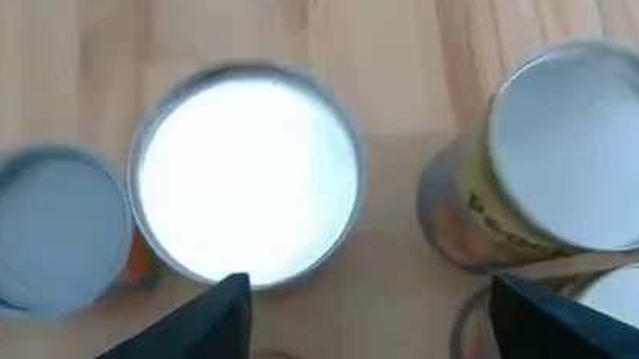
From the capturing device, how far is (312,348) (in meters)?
0.23

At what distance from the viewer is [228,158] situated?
0.15 meters

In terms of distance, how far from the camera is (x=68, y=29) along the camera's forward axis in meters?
0.42

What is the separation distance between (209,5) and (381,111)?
16.8 cm

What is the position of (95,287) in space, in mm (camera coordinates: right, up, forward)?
(-76, -37, 175)

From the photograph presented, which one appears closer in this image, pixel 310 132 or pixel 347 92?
pixel 310 132

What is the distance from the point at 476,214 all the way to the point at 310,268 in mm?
70

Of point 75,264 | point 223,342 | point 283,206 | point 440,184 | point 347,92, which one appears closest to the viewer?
point 223,342

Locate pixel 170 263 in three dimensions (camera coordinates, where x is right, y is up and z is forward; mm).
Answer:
(-41, -23, 142)

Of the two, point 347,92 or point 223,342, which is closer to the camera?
point 223,342

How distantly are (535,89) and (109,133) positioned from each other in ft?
1.10

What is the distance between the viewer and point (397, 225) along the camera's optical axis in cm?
24.5

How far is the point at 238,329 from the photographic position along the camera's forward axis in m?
0.09

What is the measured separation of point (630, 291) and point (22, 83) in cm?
43.0

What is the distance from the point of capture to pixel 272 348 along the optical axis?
23.1 cm

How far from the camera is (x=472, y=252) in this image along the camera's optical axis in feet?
0.68

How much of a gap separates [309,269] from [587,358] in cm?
8.3

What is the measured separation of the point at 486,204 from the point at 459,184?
0.070 ft

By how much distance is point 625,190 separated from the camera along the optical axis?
15.0cm

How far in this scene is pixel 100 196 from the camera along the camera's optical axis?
0.18 metres

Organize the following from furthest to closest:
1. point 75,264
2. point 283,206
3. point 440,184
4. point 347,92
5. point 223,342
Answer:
point 347,92 > point 440,184 > point 75,264 > point 283,206 > point 223,342

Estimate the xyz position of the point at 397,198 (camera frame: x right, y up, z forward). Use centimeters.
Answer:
(3.8, -0.9, 24.8)

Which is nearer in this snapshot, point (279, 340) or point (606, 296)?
point (606, 296)
